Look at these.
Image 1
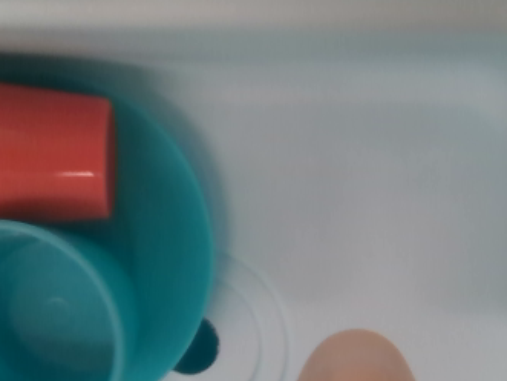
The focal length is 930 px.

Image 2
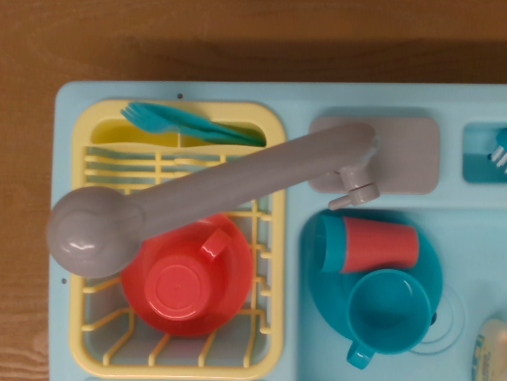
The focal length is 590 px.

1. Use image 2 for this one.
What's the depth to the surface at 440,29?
The camera's distance to the surface at 440,29 comes out to 48.6 cm.
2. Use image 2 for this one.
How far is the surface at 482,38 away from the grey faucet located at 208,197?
The estimated distance from the grey faucet located at 208,197 to the surface at 482,38 is 35.7 cm.
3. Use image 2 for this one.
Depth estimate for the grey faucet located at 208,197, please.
Measured from the camera, the grey faucet located at 208,197 is 21.9 cm away.
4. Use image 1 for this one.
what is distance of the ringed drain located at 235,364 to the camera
The camera sees the ringed drain located at 235,364 at a depth of 27.1 cm.
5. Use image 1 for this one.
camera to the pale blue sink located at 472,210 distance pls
The distance from the camera to the pale blue sink located at 472,210 is 25.8 cm.
